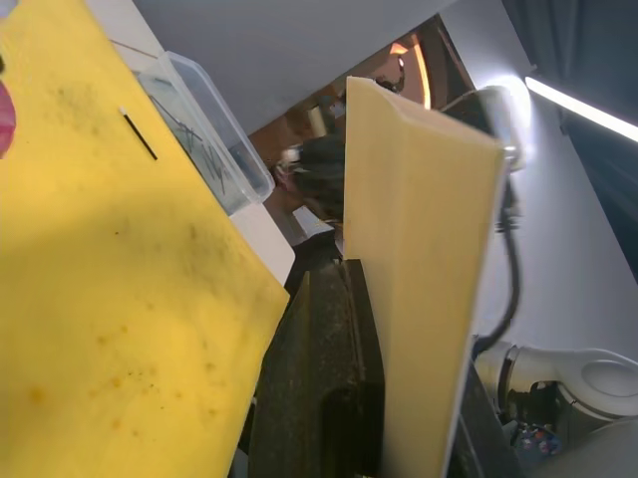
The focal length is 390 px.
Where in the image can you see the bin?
(215, 129)

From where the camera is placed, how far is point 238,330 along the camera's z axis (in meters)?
0.351

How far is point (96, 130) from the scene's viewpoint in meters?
0.313

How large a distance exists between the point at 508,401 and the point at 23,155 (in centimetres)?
39.9

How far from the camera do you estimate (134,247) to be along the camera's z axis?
0.919 feet

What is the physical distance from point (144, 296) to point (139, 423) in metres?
0.084

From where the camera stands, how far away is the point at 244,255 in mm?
454

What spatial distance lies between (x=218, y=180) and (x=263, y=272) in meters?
0.127

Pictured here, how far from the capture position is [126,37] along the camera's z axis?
52.8 centimetres

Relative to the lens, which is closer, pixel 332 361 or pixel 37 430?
pixel 332 361

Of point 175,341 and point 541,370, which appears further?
point 541,370

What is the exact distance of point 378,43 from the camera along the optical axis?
3.368ft

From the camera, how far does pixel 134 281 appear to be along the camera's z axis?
26.1 cm

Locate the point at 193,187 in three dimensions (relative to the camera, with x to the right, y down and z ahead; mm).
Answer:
(-136, -52, 428)

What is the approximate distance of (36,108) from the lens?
0.871 feet

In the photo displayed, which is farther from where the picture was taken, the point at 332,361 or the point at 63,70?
the point at 63,70

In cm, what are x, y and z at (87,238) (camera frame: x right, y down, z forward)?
(-14.3, 0.2, 24.2)

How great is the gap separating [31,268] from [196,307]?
13.0cm
